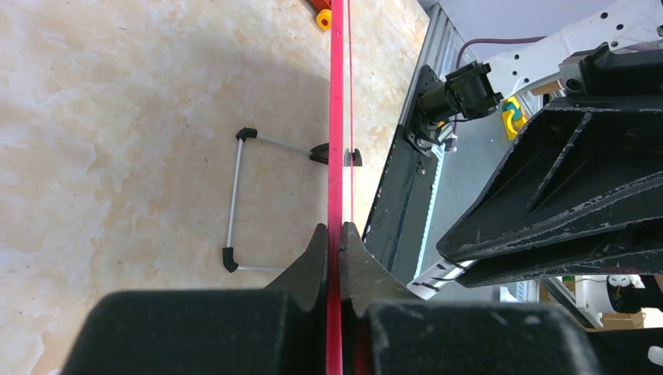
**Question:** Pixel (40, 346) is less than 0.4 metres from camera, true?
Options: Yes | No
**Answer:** Yes

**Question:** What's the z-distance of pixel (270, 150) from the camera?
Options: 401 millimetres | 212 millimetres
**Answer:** 401 millimetres

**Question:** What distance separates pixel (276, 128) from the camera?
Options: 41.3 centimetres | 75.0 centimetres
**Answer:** 41.3 centimetres

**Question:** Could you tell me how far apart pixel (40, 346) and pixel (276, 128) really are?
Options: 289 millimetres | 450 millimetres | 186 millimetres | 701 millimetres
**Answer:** 289 millimetres

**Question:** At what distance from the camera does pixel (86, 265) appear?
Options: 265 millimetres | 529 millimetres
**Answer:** 265 millimetres

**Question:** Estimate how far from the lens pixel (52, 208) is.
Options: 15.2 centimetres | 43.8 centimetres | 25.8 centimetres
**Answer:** 25.8 centimetres

